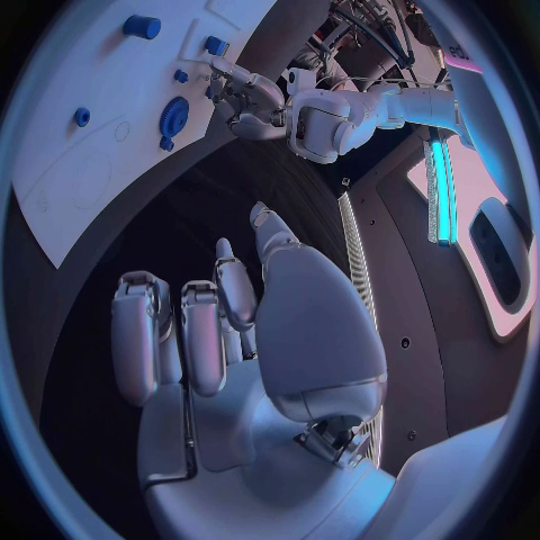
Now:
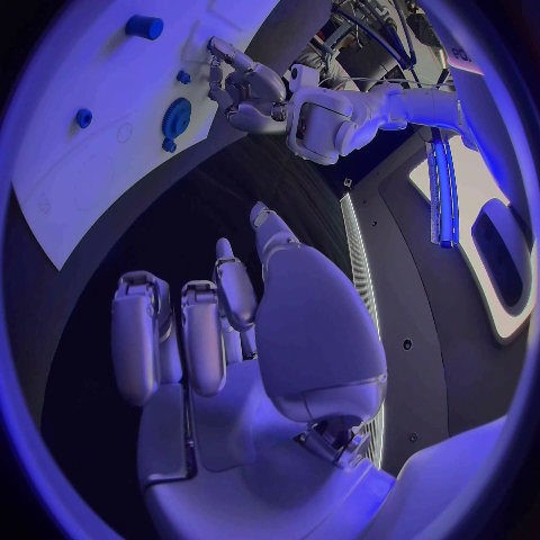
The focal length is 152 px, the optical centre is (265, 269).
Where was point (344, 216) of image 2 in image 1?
[342, 214]
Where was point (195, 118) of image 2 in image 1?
[192, 117]
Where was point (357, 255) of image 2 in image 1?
[354, 253]
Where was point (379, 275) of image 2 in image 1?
[377, 273]
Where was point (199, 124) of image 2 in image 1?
[197, 122]
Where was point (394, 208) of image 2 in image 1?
[392, 207]
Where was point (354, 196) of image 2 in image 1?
[352, 195]
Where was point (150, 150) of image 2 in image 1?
[147, 148]
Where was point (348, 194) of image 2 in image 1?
[346, 192]
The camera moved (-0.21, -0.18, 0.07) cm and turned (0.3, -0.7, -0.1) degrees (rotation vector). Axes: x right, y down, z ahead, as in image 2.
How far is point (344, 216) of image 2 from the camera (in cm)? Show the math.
Match in image 1: (342, 214)
Lens distortion: too large to triangulate
Depth ≈ 235.1 cm
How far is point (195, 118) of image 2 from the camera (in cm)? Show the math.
Match in image 1: (192, 117)
Lens distortion: too large to triangulate
Depth ≈ 23.5 cm
